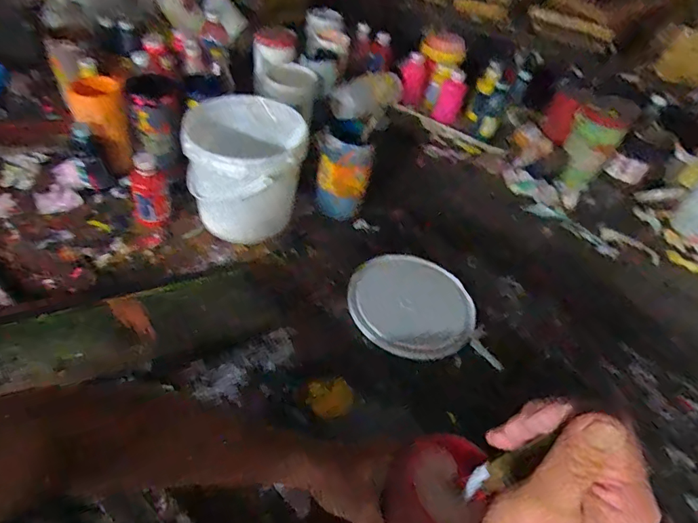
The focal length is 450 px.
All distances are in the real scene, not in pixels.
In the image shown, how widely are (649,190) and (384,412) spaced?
765 millimetres

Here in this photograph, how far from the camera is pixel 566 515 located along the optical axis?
9.58 inches

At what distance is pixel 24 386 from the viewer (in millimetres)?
505

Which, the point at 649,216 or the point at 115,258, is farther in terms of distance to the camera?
the point at 649,216

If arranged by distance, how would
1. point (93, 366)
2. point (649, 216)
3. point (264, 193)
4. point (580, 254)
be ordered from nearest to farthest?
point (93, 366) → point (264, 193) → point (580, 254) → point (649, 216)

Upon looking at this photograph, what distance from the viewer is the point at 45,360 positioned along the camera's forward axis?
52.6cm

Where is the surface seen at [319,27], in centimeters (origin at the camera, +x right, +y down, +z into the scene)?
(-7.7, -58.5, 112.9)

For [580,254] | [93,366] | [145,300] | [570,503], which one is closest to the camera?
[570,503]

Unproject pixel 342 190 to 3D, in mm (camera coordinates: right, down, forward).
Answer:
(-14, -130, 826)

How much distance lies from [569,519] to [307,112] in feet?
3.135

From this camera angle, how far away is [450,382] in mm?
690

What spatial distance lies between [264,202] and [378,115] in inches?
19.18

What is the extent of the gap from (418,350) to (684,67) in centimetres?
124.9

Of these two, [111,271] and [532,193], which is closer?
[111,271]

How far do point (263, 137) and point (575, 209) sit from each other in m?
0.666

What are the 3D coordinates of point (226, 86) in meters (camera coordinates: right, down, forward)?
(-0.262, -0.373, 0.943)

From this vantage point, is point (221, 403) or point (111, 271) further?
point (111, 271)

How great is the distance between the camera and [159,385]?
57.2cm

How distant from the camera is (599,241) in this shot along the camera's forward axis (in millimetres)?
925

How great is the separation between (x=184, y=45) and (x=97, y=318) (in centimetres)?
68.5

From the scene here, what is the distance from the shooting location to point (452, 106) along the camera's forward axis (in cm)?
116.8

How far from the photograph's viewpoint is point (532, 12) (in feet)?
5.046

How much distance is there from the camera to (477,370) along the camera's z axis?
0.698 metres
